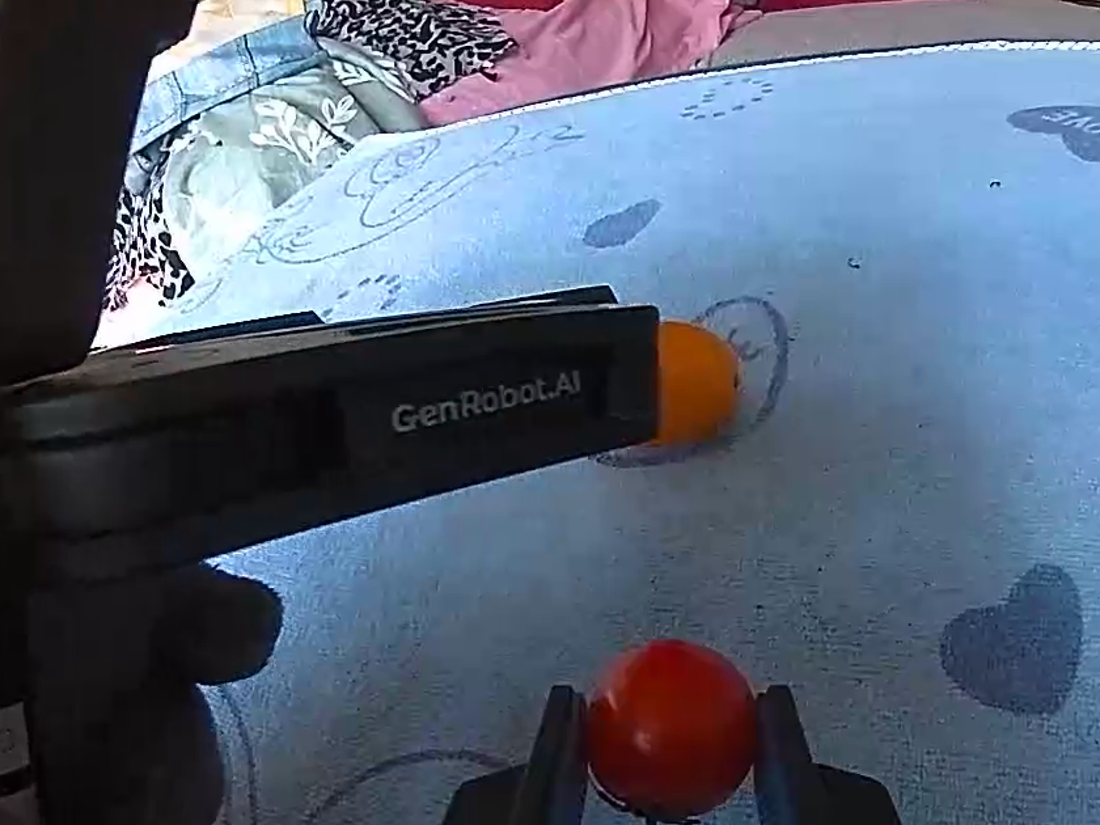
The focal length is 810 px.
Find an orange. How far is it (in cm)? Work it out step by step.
Pixel: (699, 381)
Opposite edges: (693, 444), (700, 325)
Apparent size = sqrt((700 - 693)^2 + (444 - 325)^2) = 119 px
Real size ≈ 3.2 cm
Distance = focal length * real size / apparent size = 810 * 3.2 / 119 = 21.8 cm
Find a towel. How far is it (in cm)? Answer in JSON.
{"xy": [934, 438], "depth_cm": 20.2}
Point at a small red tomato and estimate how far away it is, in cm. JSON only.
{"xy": [672, 728], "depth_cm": 11.2}
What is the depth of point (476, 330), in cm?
9.5
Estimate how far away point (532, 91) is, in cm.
120.1
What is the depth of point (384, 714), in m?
0.190
